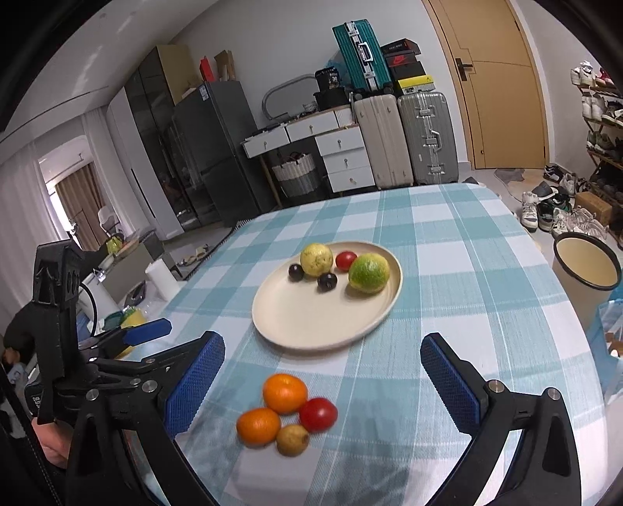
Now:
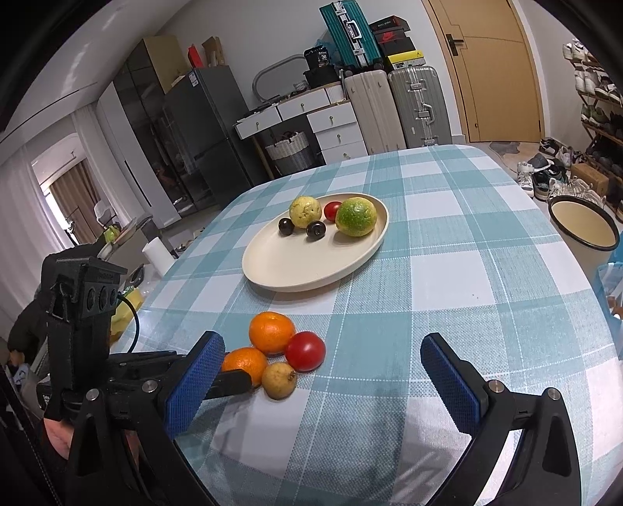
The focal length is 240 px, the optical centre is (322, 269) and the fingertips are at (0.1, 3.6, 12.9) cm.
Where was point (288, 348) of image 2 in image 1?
[302, 412]
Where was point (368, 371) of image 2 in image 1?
[377, 434]
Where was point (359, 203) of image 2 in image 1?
[373, 261]
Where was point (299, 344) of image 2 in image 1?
[313, 409]
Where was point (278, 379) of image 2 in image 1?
[292, 441]
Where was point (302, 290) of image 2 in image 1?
[313, 349]
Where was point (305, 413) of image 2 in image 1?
[317, 470]
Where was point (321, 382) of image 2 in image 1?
[332, 442]
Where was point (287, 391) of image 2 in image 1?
[300, 450]
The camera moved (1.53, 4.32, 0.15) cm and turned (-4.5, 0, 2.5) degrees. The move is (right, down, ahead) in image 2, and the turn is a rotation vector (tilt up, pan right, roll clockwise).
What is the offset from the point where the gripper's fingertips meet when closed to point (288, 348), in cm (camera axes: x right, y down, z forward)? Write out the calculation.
Match in image 1: (302, 412)
Lens distortion: too large to triangulate
Depth by eye ≈ 17.8 cm
Right of the camera ≈ -2.7 cm
Down from the camera ≈ 6.1 cm
Offset = (right, down, depth) - fingertips = (-2.7, 6.1, 17.8) - (0.1, 3.6, 12.9) = (-2.8, 2.5, 4.9) cm
Is that point where the fingertips would close? no
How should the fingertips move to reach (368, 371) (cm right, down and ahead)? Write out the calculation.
Match in image 1: (377, 434)
Lens distortion: too large to triangulate
Depth by eye ≈ 16.7 cm
Right of the camera ≈ 3.5 cm
Down from the camera ≈ 7.7 cm
Offset = (right, down, depth) - fingertips = (3.5, 7.7, 16.7) - (0.1, 3.6, 12.9) = (3.4, 4.1, 3.8) cm
Is that point where the fingertips would close? no
